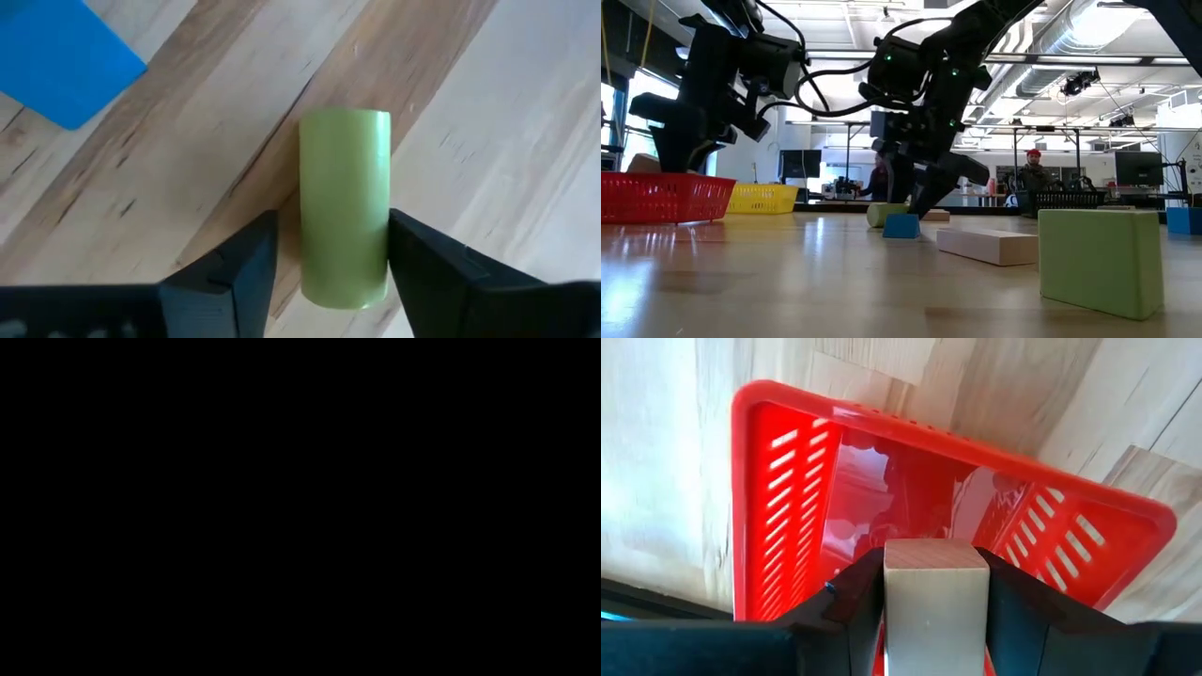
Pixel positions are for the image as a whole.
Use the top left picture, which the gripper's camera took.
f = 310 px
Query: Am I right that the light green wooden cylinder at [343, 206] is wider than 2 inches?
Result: No.
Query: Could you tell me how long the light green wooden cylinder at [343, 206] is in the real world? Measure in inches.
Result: 2.4 inches.
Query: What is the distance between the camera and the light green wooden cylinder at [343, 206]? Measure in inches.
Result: 3.6 inches.
